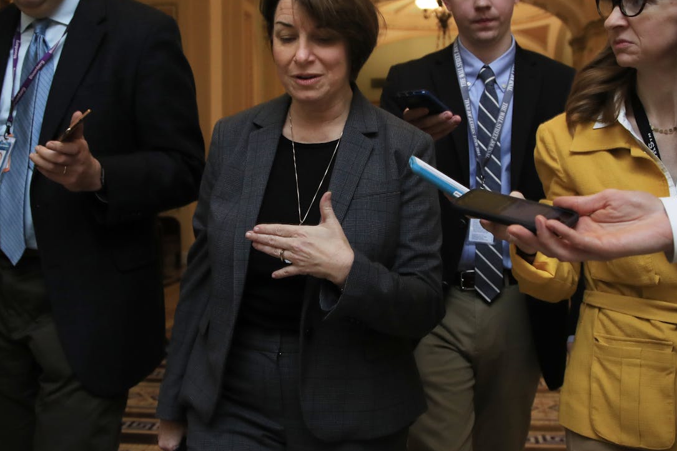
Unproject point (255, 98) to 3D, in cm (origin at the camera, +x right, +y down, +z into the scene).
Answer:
(-119, -183, 1251)

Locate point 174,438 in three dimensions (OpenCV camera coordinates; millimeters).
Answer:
(-396, 515, 2133)

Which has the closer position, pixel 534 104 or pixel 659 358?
pixel 659 358

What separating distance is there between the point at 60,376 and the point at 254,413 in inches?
25.5

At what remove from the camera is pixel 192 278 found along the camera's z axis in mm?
2162

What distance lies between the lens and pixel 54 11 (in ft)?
8.23

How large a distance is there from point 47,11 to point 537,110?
1488 millimetres

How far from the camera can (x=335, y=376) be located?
196cm

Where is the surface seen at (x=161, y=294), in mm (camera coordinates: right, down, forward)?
(-525, 204, 2603)

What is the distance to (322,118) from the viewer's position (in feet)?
7.02

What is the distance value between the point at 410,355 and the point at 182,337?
1.83ft

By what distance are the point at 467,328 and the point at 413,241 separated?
67 centimetres

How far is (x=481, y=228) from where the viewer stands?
2.58m

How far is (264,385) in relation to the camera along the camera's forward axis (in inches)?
78.1

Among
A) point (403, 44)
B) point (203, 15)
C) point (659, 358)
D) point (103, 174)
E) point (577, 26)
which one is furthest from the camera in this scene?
point (403, 44)

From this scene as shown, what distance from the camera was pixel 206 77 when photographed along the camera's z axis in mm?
10873

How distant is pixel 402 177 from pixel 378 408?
539 millimetres

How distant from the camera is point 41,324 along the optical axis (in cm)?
238

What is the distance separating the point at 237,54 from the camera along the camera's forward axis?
11.5 m

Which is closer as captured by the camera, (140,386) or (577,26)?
(140,386)

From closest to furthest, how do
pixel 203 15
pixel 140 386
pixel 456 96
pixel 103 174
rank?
pixel 103 174 < pixel 456 96 < pixel 140 386 < pixel 203 15

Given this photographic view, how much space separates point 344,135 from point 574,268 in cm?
65

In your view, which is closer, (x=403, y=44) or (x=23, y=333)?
(x=23, y=333)
